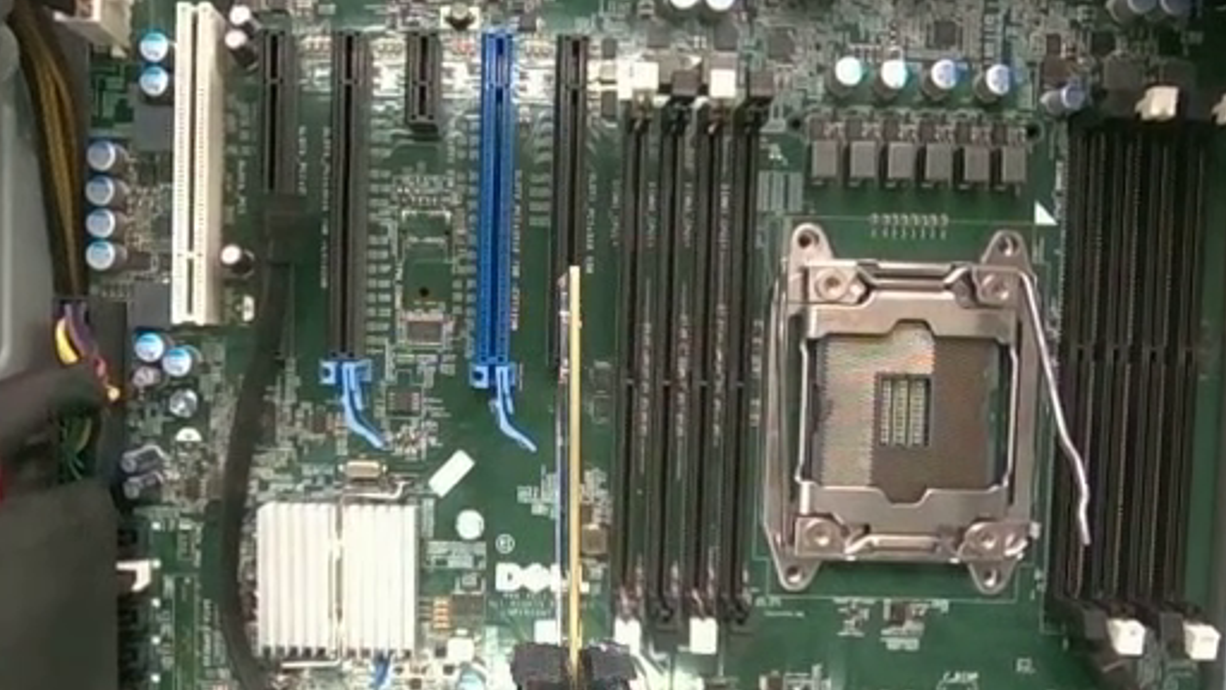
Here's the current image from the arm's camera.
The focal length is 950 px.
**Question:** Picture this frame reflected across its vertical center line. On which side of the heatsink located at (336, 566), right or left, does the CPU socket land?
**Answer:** left

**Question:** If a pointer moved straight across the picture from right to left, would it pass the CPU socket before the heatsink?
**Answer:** yes

